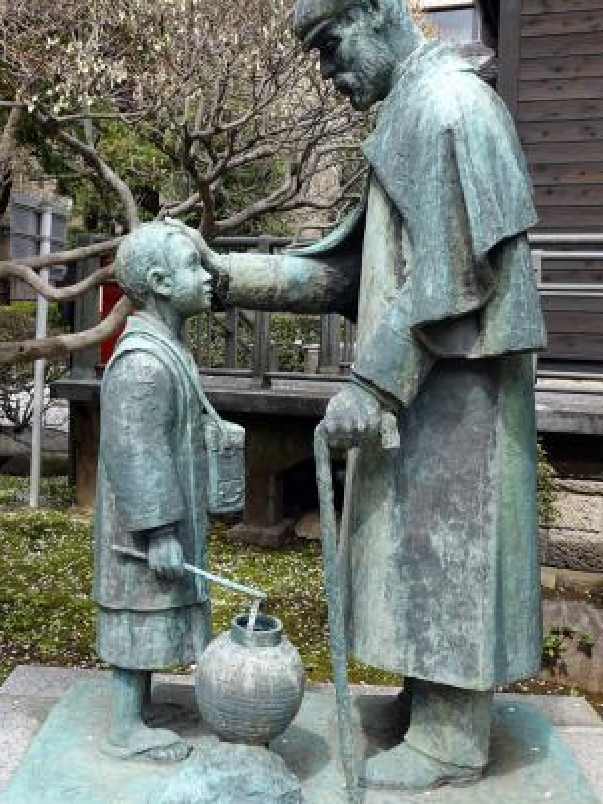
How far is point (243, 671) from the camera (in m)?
1.993
